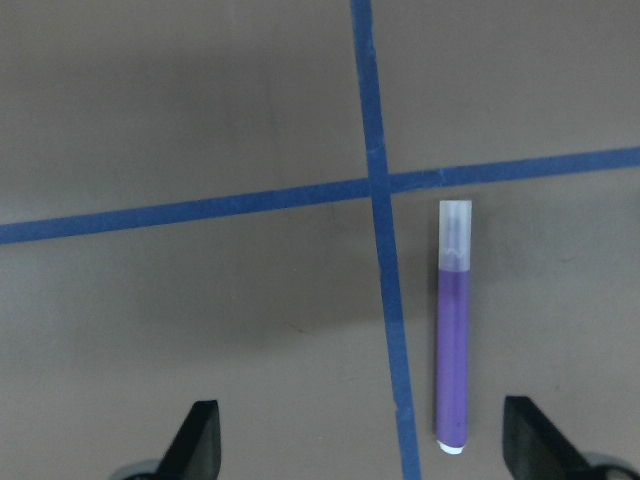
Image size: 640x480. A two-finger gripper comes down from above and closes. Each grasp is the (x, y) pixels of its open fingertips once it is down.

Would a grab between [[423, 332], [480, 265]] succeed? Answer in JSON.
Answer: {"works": false, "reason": "slips"}

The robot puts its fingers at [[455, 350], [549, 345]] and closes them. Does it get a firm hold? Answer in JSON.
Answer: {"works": false, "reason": "finger_hits_object"}

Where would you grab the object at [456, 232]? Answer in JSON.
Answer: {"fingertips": [[407, 301], [495, 296]]}

